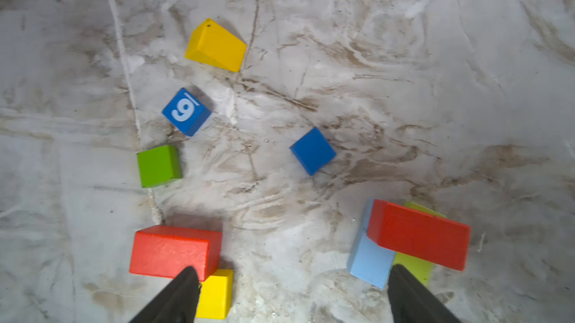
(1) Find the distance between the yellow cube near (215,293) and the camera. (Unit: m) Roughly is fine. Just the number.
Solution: 0.18
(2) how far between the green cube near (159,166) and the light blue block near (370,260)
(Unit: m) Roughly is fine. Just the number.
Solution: 0.19
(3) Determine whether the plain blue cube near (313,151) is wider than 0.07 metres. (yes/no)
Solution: no
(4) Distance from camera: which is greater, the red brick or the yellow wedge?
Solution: yellow wedge
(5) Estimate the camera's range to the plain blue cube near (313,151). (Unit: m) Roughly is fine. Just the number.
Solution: 0.20
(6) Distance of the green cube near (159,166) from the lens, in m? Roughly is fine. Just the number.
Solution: 0.20
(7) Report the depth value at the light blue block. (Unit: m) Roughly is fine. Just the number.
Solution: 0.18
